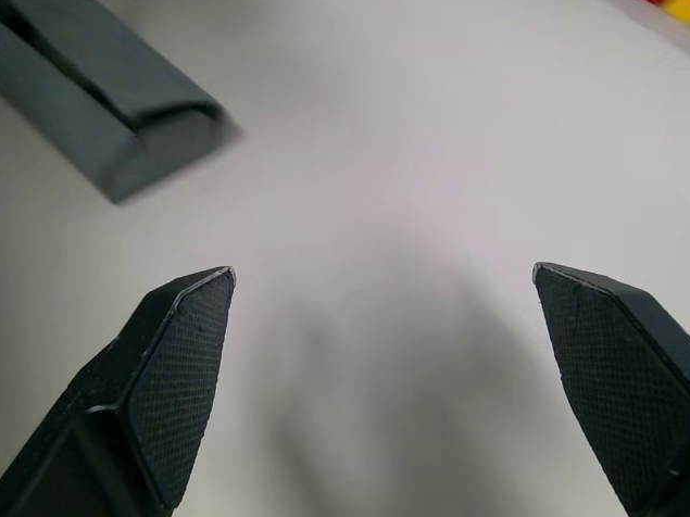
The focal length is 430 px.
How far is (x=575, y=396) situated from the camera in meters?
0.084

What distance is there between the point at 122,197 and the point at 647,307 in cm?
18.8

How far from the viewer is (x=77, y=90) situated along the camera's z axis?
0.597ft

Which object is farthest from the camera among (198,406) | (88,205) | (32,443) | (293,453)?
(88,205)

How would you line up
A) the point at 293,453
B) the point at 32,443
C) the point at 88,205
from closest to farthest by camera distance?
the point at 32,443, the point at 293,453, the point at 88,205

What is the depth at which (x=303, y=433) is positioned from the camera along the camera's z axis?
141mm

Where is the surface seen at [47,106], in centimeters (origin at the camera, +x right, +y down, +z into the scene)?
(-12.9, -6.6, 18.4)

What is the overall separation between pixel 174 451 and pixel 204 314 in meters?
0.025

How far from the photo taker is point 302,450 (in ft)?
0.454

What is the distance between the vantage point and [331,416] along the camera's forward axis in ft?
0.483

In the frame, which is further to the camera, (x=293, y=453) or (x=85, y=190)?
(x=85, y=190)

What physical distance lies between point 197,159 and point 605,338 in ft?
0.613

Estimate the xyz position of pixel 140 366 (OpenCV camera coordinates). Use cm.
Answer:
(-2.9, 1.5, 6.1)

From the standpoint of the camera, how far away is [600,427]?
0.076 meters

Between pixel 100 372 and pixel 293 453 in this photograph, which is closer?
pixel 100 372

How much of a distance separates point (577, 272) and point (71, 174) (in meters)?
0.201

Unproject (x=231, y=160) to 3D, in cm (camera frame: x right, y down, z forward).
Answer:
(-5.5, -4.8, 21.1)

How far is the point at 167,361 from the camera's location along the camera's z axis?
6.7 cm

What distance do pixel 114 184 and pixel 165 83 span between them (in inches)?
2.08

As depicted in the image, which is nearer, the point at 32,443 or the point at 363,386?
the point at 32,443

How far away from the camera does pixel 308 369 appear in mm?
153

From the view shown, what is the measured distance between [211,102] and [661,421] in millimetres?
205

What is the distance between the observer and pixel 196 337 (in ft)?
0.257
